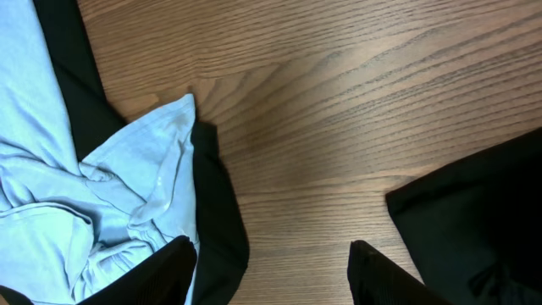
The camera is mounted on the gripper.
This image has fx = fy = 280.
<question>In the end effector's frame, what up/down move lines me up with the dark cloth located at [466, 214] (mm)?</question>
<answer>95 mm down</answer>
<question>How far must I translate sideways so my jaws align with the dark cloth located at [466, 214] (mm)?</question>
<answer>186 mm right</answer>
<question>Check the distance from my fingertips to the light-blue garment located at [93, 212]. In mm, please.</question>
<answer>approximately 298 mm</answer>
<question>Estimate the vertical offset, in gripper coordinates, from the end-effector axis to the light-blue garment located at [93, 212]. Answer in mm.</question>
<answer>125 mm down</answer>
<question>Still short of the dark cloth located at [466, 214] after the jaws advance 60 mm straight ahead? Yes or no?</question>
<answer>yes</answer>
